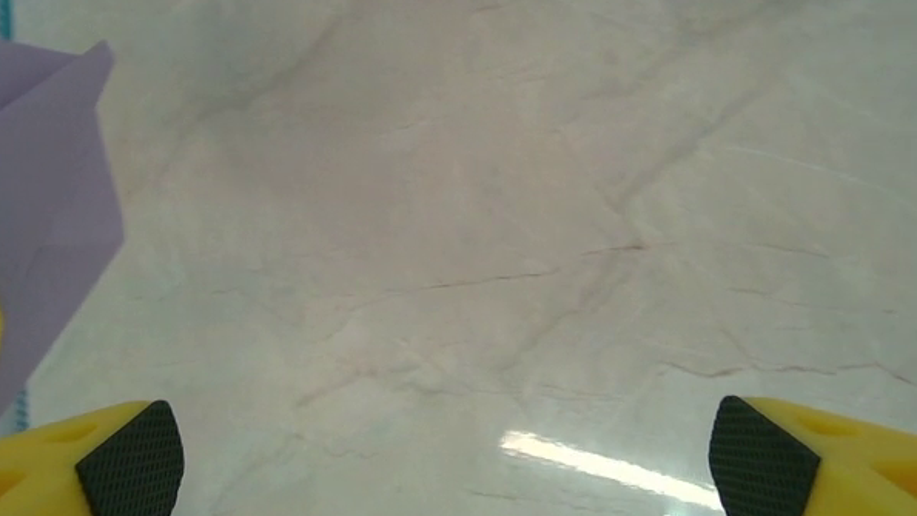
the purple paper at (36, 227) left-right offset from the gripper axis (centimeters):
left 18.9
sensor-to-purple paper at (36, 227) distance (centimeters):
28.1
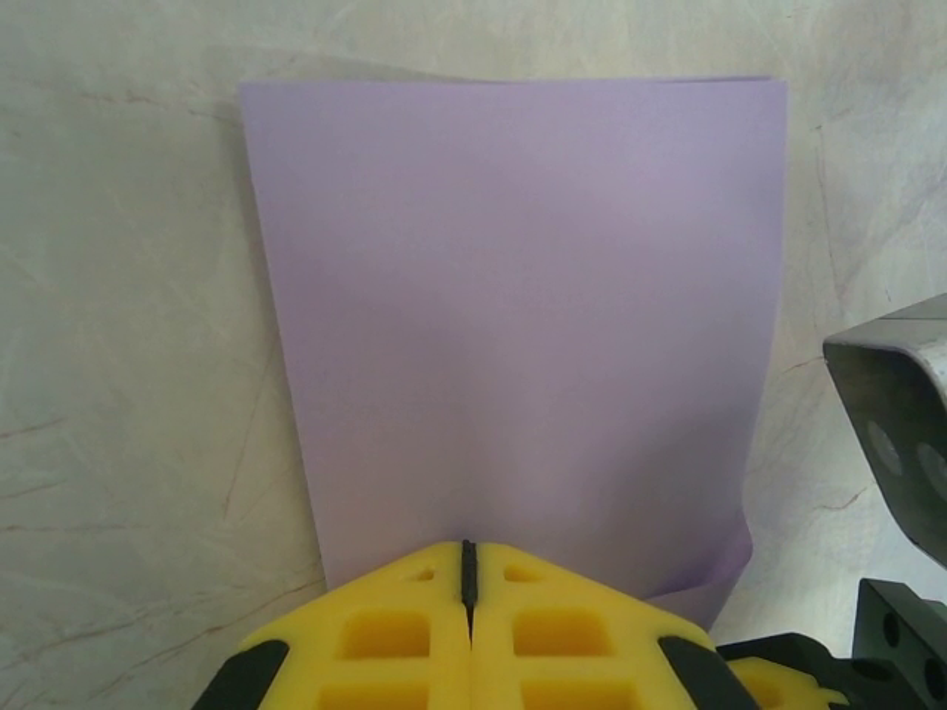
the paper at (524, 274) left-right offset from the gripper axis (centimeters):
right 0.8
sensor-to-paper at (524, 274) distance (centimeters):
8.7
